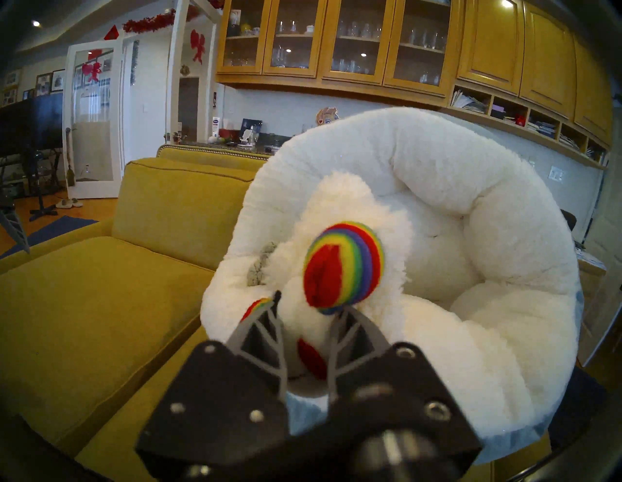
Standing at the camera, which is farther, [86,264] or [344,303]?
[86,264]

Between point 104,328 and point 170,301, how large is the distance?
0.132 m

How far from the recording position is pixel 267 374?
2.81 inches

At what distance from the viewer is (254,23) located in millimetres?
1549

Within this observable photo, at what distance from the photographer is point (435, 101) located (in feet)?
4.492

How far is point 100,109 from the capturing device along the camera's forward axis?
246.1cm

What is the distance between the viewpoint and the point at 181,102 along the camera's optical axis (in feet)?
5.358

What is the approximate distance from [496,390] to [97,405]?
1.587 feet

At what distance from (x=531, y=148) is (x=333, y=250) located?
2140mm

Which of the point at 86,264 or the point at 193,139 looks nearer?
the point at 86,264

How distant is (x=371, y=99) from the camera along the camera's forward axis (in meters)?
1.639

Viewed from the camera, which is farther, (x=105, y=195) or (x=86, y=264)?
(x=105, y=195)

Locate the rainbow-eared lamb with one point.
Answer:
[339,215]

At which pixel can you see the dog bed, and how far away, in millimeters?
(438, 174), 283 millimeters

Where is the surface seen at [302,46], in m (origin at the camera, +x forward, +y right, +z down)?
(1.503, -0.032, -1.351)

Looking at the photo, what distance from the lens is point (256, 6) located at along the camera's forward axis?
1.484 m

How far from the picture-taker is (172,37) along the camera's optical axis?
4.238ft

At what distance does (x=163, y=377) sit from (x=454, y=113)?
190.4 centimetres

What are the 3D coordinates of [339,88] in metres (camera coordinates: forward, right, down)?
(1.524, 0.223, -1.026)
